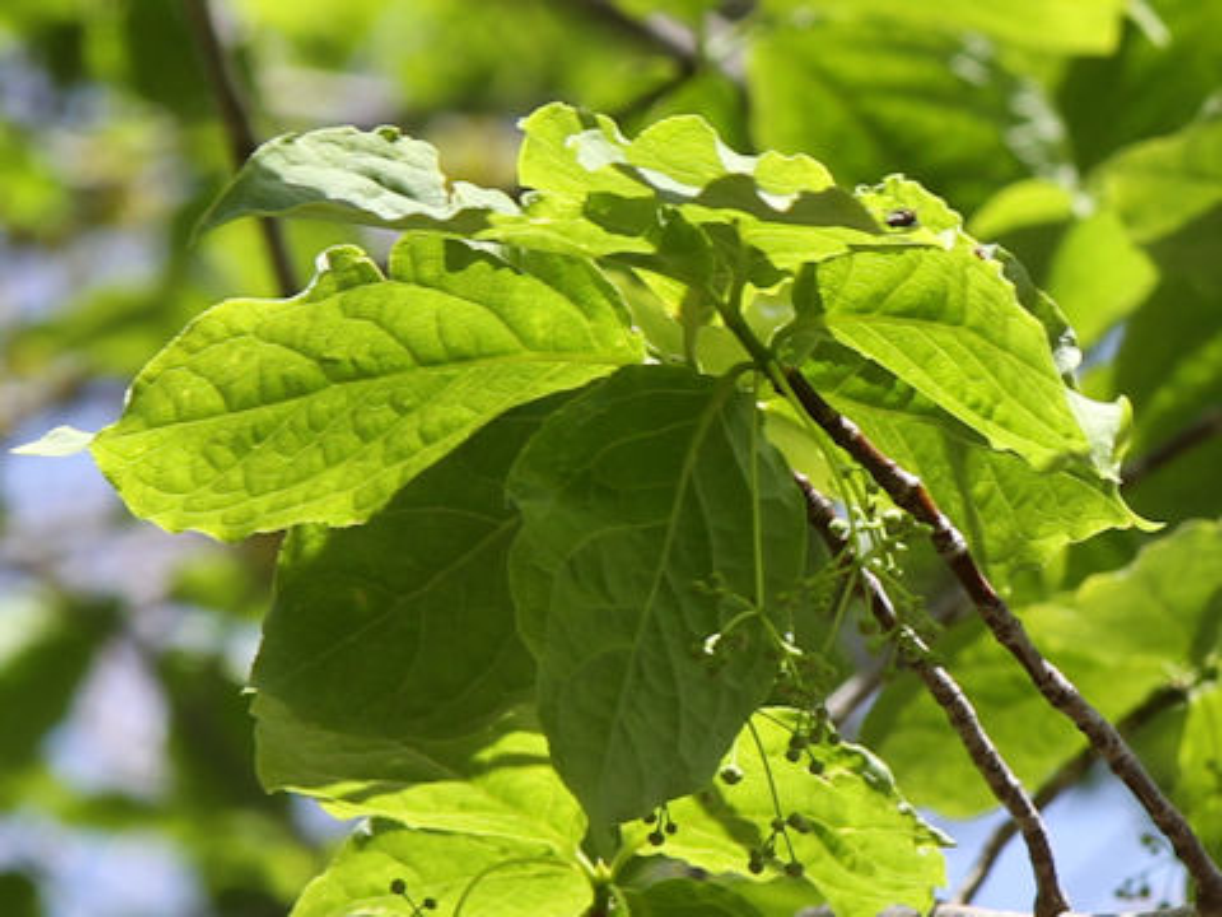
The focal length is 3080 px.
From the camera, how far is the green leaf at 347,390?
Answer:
64.4 cm
